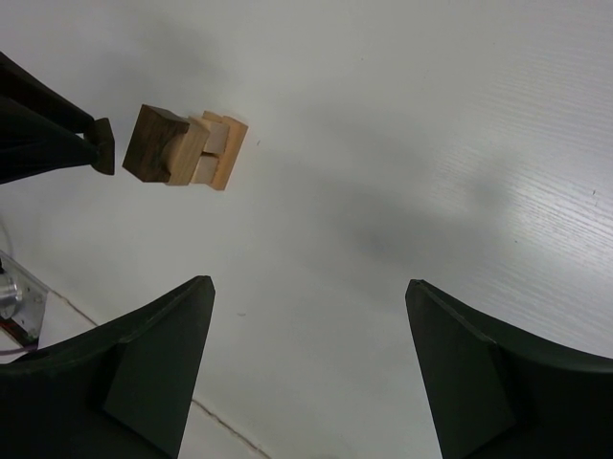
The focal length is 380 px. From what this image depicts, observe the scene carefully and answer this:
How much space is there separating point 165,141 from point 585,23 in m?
0.333

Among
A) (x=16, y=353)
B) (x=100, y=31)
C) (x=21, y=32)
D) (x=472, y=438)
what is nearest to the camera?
(x=472, y=438)

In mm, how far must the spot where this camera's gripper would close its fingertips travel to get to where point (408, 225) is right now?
209

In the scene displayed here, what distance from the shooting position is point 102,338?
0.086 meters

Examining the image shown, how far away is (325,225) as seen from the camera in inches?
14.51

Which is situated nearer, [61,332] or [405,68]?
[405,68]

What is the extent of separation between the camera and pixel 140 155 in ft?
1.049

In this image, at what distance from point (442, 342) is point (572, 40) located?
28.3 cm

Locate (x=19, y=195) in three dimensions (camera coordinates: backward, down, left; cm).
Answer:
(-56.6, -5.9, 44.7)

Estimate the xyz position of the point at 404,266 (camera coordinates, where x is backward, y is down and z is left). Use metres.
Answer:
(-0.342, 0.029, -0.083)

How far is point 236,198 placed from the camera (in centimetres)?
40.7

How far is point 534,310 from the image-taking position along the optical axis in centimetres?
30.3

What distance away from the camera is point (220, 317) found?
435 millimetres

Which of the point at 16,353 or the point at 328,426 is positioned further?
the point at 16,353

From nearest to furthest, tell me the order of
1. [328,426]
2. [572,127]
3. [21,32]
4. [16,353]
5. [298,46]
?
[572,127]
[298,46]
[328,426]
[21,32]
[16,353]

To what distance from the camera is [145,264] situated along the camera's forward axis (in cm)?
47.4

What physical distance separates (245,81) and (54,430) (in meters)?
0.377

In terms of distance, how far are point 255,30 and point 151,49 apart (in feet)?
0.460

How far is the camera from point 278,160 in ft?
1.251

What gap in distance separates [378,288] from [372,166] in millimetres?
113

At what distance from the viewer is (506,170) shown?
300 mm

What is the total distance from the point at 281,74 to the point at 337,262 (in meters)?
0.193

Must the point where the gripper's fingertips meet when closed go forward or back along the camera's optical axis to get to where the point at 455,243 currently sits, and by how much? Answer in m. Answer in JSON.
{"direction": "forward", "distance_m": 0.173}

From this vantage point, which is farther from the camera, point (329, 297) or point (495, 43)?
point (329, 297)

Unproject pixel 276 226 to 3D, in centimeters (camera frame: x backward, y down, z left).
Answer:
(-39.1, -0.8, 3.8)

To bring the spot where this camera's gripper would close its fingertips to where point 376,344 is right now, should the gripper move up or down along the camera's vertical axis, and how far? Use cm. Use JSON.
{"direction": "down", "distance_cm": 8.5}

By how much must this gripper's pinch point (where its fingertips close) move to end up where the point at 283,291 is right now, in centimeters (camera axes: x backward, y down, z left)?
(-24.8, 3.8, 2.9)
